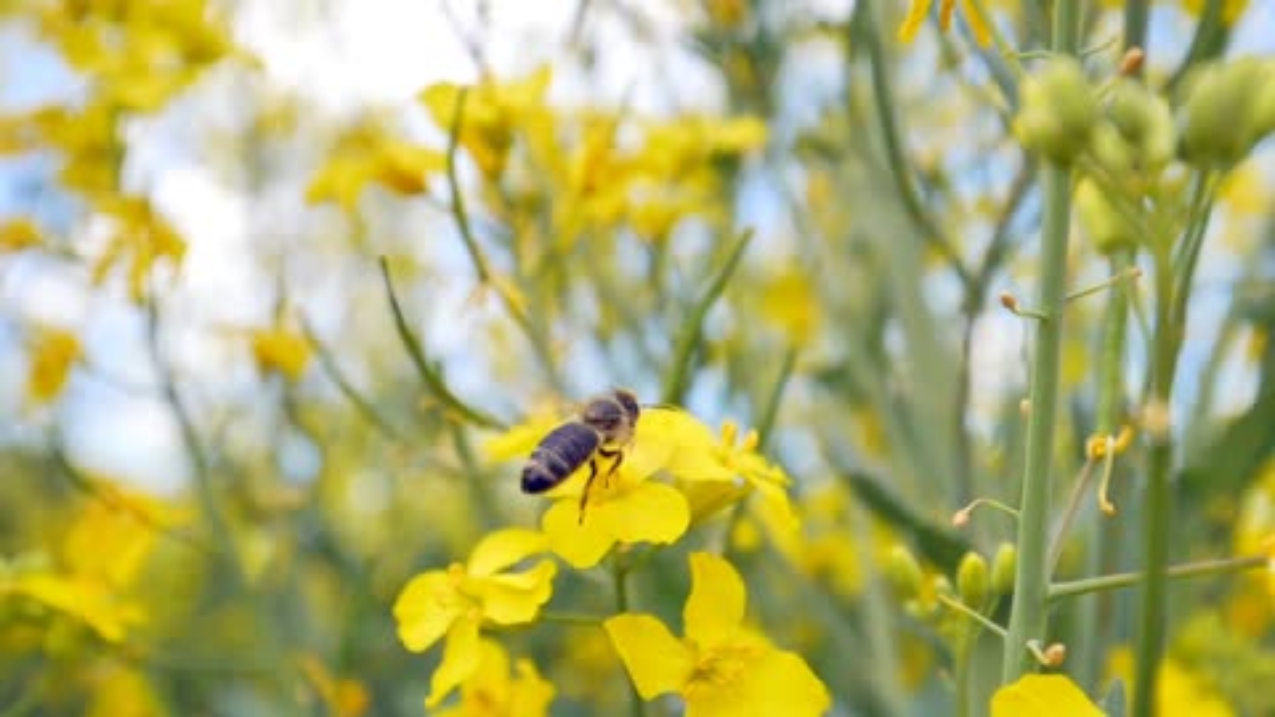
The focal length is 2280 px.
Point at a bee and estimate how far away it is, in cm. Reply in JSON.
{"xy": [585, 444], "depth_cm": 21.0}
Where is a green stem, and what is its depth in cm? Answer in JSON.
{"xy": [1039, 428], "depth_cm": 17.9}
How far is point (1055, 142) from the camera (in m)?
0.163
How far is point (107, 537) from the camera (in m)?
0.301
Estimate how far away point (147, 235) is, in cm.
31.1
